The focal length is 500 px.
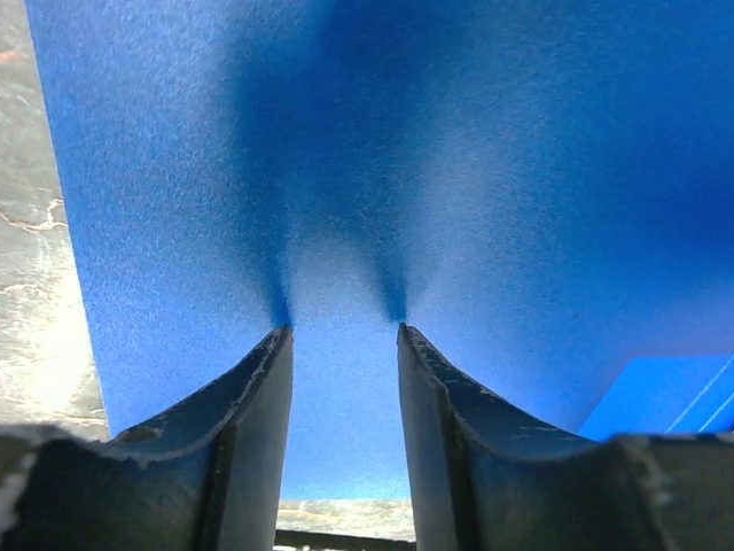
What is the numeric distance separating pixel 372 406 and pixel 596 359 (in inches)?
3.39

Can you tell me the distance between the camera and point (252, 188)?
0.126 metres

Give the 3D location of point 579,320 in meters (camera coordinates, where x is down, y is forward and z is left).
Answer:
(0.016, 0.174, -0.073)

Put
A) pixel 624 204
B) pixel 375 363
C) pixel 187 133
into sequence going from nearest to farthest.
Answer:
pixel 187 133 → pixel 624 204 → pixel 375 363

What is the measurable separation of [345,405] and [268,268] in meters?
0.069

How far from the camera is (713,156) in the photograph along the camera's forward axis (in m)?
0.141

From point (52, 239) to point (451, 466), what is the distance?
0.116 meters

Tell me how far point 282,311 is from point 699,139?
127 mm

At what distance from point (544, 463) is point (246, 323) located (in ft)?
0.403

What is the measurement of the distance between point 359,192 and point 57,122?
0.072 m

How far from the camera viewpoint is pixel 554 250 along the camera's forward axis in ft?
0.502

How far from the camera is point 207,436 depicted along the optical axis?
0.230ft

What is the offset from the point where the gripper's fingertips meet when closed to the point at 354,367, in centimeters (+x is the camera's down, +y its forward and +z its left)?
(1.3, 2.4, -0.3)

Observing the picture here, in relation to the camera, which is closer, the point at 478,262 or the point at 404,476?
the point at 478,262

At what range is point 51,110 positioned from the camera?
10.8 cm

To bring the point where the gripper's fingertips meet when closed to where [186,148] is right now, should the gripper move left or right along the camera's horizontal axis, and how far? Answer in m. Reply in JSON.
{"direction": "left", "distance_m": 0.036}

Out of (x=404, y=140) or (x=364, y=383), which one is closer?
(x=404, y=140)

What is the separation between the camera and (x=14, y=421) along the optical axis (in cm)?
16.7

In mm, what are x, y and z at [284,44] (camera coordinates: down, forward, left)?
(-50, 107, 18)

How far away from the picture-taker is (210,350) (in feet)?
0.520

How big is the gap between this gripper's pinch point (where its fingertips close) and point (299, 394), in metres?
0.041

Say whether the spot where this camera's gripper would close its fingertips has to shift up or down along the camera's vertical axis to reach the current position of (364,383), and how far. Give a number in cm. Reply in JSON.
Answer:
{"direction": "down", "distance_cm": 2.0}

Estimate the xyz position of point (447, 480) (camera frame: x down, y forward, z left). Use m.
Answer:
(0.030, 0.074, -0.012)

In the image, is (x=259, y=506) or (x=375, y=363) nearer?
(x=259, y=506)

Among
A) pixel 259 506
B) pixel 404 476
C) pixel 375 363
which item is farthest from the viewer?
pixel 404 476

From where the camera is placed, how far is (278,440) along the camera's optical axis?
11.4 cm

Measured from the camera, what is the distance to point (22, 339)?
0.145 m
